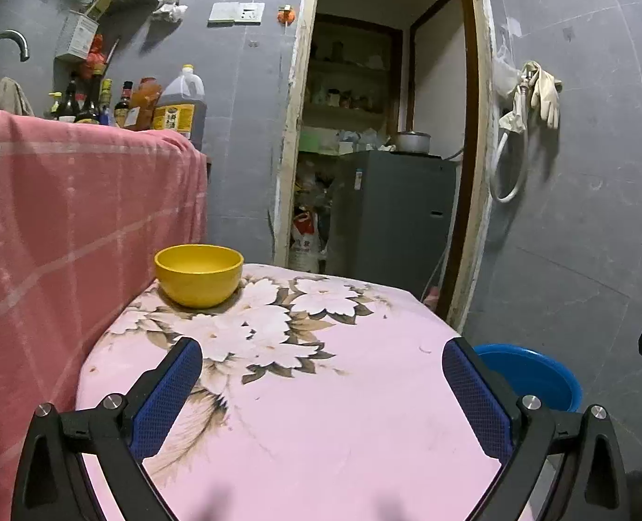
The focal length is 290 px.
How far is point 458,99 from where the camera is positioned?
1.24 meters

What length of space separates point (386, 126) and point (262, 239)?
164.5cm

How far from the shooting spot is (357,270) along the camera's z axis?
1.32m

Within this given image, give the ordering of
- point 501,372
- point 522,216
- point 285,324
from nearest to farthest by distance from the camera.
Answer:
point 285,324, point 501,372, point 522,216

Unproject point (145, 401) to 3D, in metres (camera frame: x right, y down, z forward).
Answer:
(-0.052, 0.042, 0.066)

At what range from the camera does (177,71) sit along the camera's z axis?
65.8cm

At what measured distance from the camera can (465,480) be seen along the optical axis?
0.15m

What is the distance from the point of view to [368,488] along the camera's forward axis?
154 millimetres

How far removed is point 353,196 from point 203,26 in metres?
1.00

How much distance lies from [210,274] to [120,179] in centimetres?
17.5

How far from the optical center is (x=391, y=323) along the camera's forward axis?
0.39m

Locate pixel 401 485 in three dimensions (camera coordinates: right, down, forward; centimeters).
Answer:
(5.9, 16.4, 15.6)

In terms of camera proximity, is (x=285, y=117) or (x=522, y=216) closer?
(x=285, y=117)

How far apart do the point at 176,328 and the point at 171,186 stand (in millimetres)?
276

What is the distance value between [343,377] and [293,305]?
0.17m

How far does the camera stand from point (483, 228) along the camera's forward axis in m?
0.96

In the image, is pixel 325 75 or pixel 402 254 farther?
pixel 325 75

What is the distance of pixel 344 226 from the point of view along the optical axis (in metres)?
1.47

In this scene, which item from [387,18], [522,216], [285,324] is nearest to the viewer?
[285,324]

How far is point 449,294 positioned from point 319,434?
104.8 cm

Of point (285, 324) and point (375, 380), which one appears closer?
point (375, 380)

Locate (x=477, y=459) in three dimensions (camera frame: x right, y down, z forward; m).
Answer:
(0.135, 0.171, 0.175)

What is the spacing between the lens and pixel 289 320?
387mm
